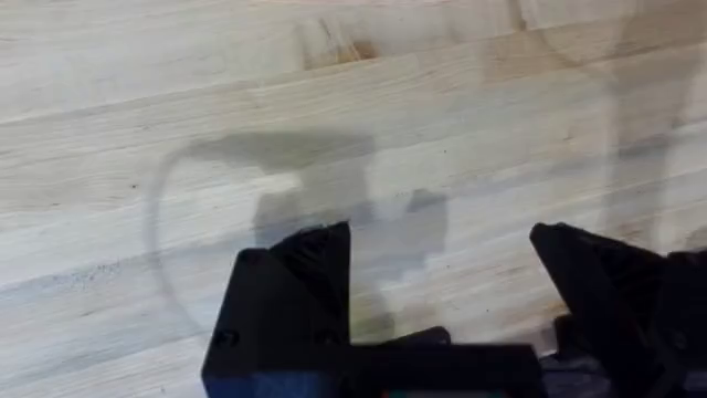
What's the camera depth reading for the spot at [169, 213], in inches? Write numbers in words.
fifteen inches

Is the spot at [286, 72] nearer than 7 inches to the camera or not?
no

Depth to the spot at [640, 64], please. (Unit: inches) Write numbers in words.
eighteen inches

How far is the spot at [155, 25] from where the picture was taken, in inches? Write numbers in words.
fourteen inches

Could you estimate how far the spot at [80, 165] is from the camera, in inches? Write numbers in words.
fourteen inches

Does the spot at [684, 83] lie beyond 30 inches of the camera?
no

